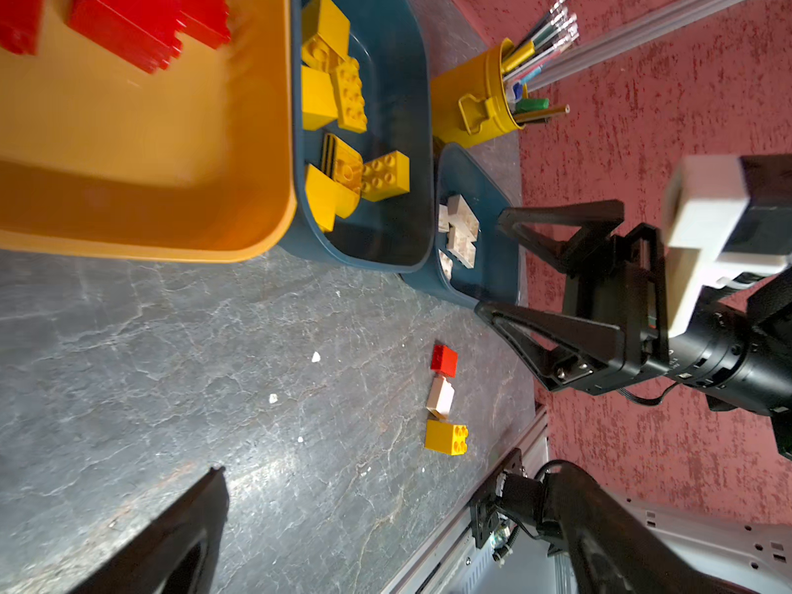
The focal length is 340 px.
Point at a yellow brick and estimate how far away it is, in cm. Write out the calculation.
Location: (446, 436)
Endpoints: (426, 434), (465, 441)
Apparent span = √((465 - 426)² + (441 - 434)²) = 40 px
Actual span ≈ 4.8 cm
Distance from the camera = focal length · actual span / apparent span = 340 · 4.8 / 40 = 40.8 cm
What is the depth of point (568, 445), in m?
0.79
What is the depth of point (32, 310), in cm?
16.3
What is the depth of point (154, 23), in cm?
18.0
